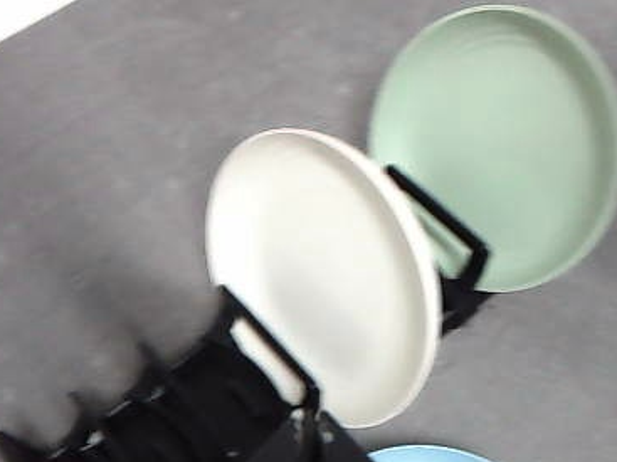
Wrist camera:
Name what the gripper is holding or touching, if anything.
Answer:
A white plate
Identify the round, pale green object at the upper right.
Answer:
A green plate
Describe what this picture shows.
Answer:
A black gripper holds a white plate above a grey surface, with a green plate beside it and part of a light blue item at the bottom edge.
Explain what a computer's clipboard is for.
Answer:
A clipboard temporarily stores copied or cut data so it can be pasted somewhere else.
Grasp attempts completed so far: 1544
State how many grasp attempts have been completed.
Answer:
So far, 1544 grasp attempts have been completed.
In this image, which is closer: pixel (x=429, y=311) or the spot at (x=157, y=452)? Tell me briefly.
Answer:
The closer one is pixel (x=429, y=311).
